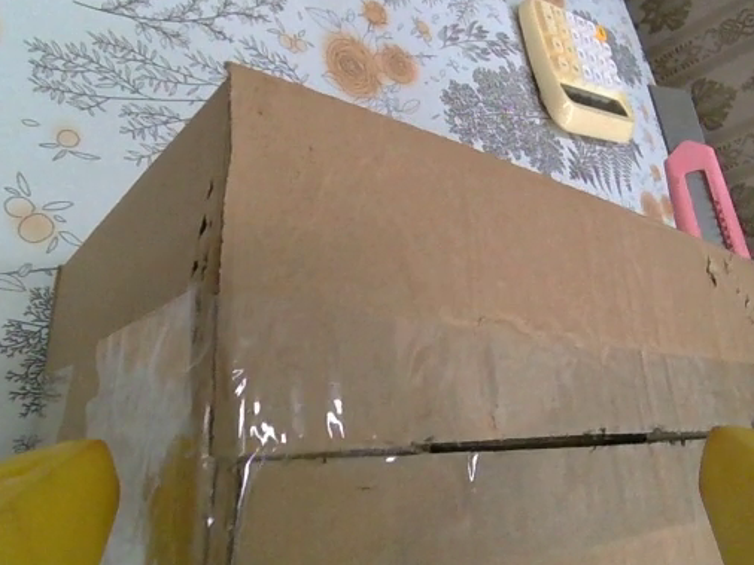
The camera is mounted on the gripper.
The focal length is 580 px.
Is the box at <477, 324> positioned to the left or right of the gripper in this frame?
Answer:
right
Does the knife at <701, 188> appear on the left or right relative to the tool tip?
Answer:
right
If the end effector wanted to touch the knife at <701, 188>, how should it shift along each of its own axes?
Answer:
right 5.9in, down 1.0in, forward 8.0in
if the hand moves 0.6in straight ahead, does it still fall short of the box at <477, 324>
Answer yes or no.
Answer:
yes
